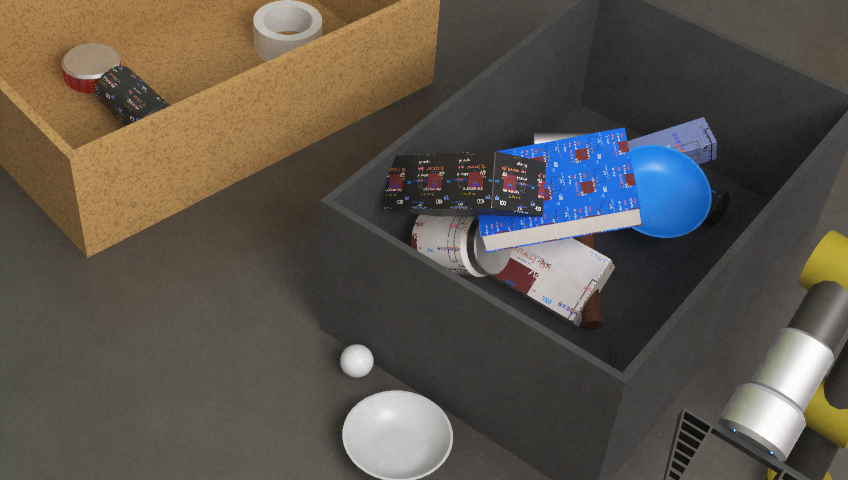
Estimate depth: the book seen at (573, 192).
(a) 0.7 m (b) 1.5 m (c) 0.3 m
(b) 1.5 m

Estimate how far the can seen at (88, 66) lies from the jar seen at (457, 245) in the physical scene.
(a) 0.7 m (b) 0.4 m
(a) 0.7 m

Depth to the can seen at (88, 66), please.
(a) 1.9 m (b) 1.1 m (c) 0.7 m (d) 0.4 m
(a) 1.9 m

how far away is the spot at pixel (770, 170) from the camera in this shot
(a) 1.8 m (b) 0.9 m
(a) 1.8 m

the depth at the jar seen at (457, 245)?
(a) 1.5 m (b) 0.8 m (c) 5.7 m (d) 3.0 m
(a) 1.5 m

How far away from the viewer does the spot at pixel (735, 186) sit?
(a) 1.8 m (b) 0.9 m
(a) 1.8 m

